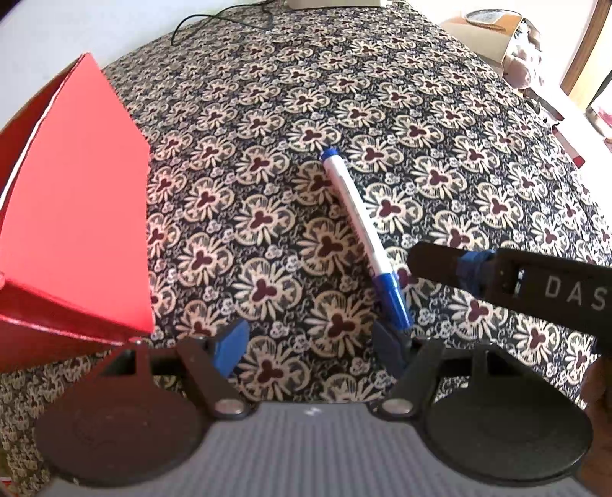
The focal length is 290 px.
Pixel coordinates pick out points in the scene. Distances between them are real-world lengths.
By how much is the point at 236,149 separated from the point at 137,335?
0.532ft

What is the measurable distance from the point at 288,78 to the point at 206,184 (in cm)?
14.4

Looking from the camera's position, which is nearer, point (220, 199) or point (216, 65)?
point (220, 199)

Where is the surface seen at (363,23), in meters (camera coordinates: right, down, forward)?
(0.068, -0.326, 0.301)

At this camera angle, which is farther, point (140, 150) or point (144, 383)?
point (140, 150)

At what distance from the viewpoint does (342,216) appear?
7.34 inches

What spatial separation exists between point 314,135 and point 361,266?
11.6cm

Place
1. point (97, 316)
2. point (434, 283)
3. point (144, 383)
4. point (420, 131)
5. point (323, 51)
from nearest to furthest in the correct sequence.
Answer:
point (144, 383) → point (97, 316) → point (434, 283) → point (420, 131) → point (323, 51)

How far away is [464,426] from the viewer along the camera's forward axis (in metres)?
0.049

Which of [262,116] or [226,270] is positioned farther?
[262,116]

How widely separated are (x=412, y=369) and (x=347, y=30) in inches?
15.42

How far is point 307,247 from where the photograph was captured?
0.592ft

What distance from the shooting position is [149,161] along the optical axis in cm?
22.8

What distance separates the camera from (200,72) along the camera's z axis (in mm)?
281

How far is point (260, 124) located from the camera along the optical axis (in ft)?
0.746

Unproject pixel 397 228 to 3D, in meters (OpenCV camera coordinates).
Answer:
(0.053, -0.016, 0.181)

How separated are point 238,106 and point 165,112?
3.70 inches

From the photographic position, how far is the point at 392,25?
29.8cm

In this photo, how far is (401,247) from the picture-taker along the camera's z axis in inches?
6.90

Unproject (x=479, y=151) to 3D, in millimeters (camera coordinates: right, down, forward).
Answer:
(136, -85, 199)

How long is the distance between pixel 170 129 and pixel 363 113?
7.45 inches

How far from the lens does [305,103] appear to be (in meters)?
0.233

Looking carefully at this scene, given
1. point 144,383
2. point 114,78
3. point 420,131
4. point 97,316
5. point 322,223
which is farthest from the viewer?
point 114,78
